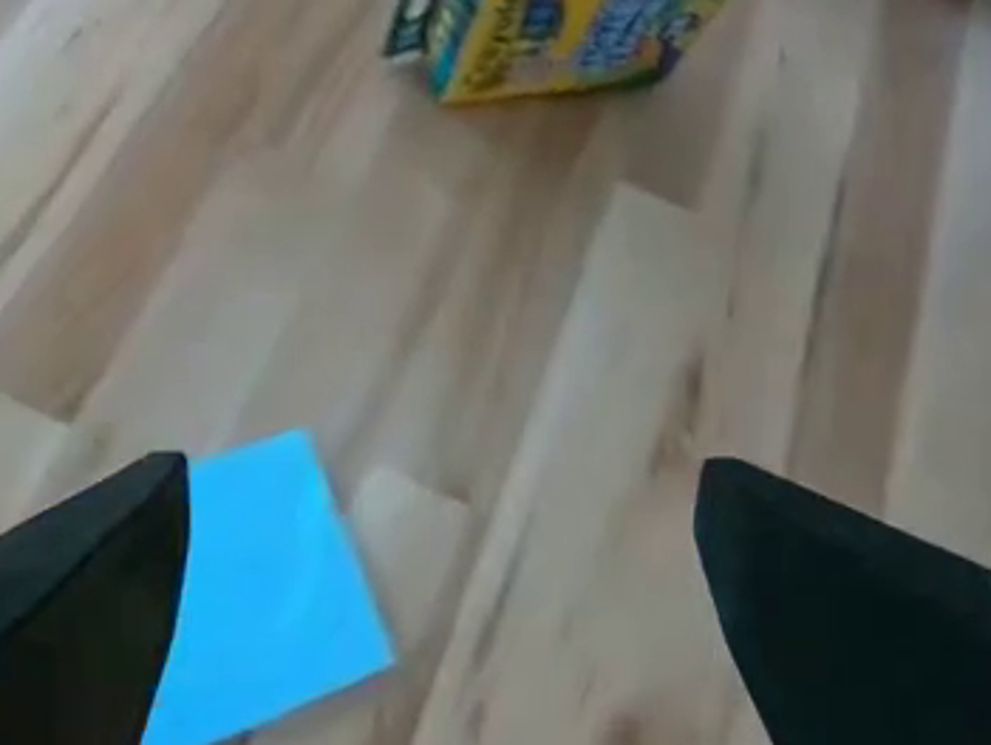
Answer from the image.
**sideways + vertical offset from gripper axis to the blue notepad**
1.5 in left, 4.5 in down.

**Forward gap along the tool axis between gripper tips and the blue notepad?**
About 4.8 in.

